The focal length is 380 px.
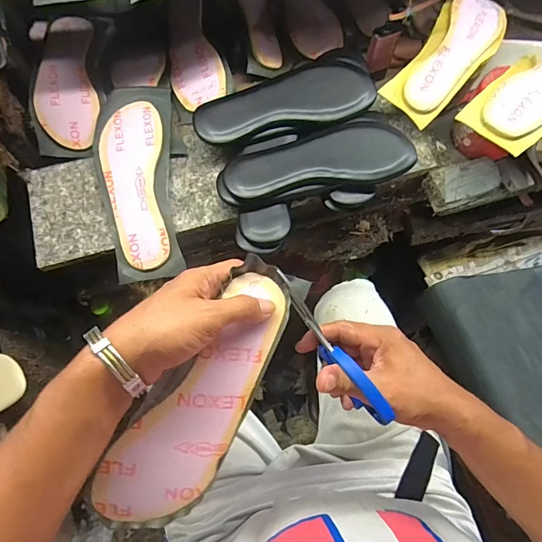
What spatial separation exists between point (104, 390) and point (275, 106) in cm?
41.6

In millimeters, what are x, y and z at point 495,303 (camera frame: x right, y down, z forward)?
(386, 55, 660)

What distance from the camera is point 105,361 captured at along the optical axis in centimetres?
27.0

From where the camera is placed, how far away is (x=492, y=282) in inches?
26.40

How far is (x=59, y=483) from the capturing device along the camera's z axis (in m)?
0.27

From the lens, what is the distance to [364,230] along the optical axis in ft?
2.00

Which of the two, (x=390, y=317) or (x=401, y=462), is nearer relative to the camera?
(x=401, y=462)

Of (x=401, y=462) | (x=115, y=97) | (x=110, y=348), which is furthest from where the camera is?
(x=115, y=97)

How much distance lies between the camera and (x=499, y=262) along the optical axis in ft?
2.30

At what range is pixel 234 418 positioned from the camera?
33.6cm

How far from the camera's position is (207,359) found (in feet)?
1.09

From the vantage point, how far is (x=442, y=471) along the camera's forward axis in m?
0.52

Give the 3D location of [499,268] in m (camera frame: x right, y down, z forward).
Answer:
(0.414, -0.004, 0.695)

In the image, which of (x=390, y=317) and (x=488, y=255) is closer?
(x=390, y=317)

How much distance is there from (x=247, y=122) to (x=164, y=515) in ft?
1.49

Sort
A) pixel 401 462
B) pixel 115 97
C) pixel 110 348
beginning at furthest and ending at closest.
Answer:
pixel 115 97 > pixel 401 462 > pixel 110 348

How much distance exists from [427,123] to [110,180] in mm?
443

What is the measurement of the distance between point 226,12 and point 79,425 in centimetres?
64.1

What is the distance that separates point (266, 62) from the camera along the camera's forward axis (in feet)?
2.02

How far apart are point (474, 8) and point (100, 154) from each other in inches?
22.39

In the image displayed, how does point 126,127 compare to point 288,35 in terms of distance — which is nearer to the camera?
point 126,127

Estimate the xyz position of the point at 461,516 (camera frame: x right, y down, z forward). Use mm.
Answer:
(240, 309, 483)

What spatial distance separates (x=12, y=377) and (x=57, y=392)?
13.02 inches
